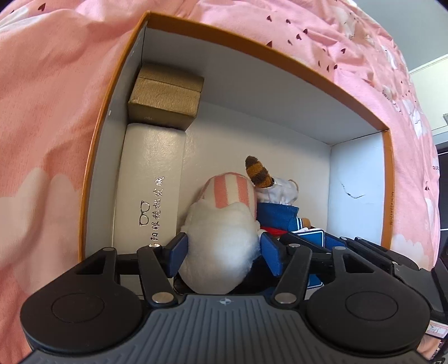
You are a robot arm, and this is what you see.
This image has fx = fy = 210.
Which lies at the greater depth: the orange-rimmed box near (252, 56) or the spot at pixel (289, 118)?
spot at pixel (289, 118)
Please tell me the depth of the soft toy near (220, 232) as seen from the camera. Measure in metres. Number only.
0.145
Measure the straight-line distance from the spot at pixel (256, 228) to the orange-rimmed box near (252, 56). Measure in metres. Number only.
0.139
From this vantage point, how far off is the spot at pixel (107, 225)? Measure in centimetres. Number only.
14.2
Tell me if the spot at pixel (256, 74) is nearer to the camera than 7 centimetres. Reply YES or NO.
NO
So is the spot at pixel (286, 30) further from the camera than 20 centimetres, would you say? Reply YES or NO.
YES
